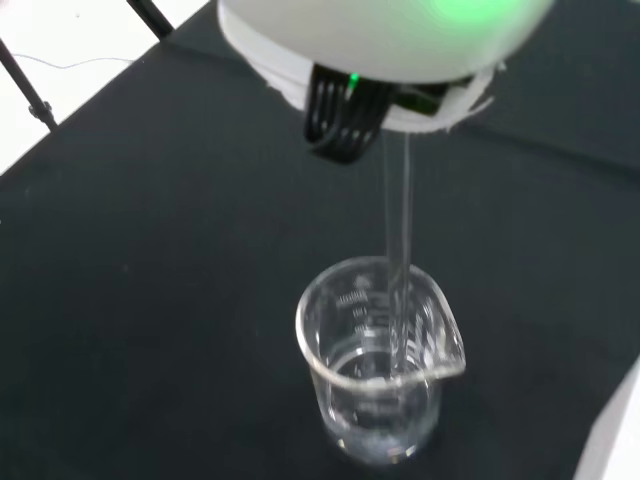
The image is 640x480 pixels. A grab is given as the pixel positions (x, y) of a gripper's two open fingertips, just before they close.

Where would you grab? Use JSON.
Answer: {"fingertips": [[281, 354], [476, 348]]}

